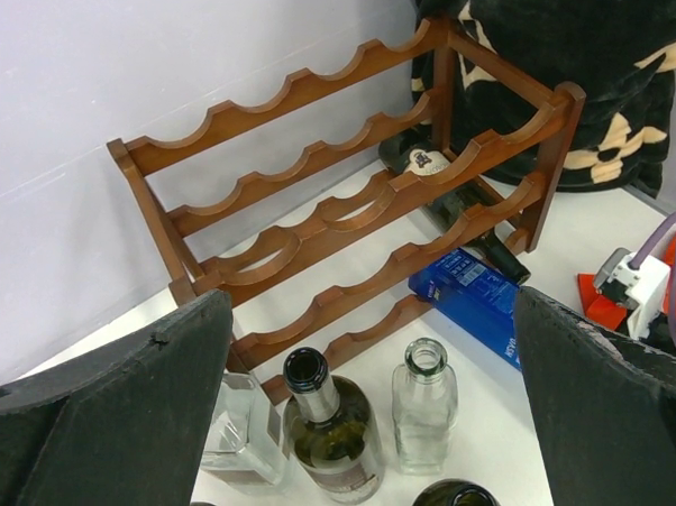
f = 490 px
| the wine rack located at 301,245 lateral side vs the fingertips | left |
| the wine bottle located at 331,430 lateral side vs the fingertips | left |
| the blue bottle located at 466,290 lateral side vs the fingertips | right |
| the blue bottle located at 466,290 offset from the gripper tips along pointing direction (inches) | 9 |
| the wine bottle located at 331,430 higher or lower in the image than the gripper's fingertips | lower |
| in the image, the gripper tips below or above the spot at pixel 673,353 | above |
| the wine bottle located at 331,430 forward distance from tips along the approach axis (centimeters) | 4 |
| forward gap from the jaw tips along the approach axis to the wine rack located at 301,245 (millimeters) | 175 |
